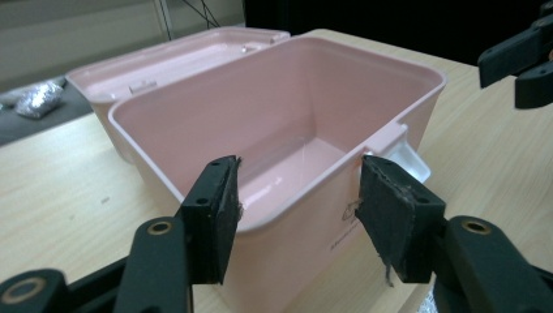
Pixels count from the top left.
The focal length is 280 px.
deeper of the spot at [158, 74] and the spot at [201, 219]: The spot at [158, 74].
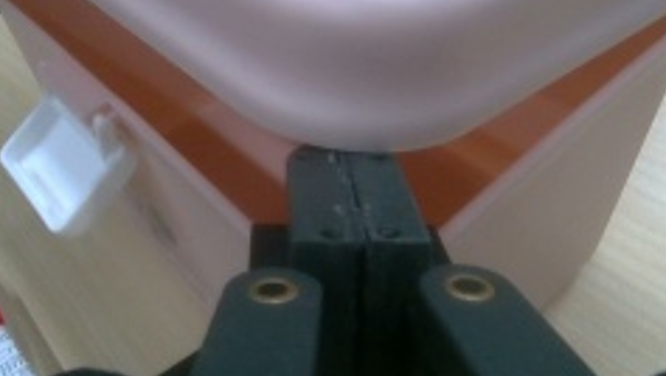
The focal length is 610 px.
deeper of the spot at [240, 290] and the spot at [26, 214]: The spot at [26, 214].
